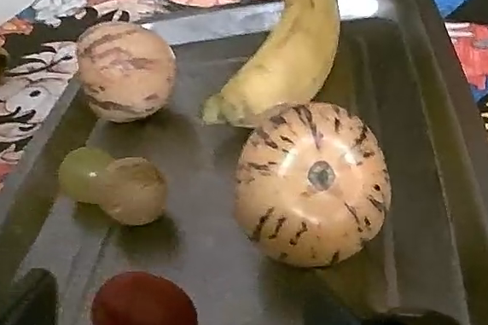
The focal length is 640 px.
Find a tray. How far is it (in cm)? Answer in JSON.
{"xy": [450, 252], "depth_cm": 20.1}
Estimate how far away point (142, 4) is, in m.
0.46
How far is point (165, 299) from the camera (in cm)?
16.3
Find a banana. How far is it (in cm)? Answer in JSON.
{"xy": [293, 60], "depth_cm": 29.0}
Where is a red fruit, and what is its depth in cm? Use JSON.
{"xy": [142, 314], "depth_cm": 15.8}
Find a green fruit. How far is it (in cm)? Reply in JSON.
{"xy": [85, 163], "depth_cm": 27.2}
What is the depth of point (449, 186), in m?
0.23
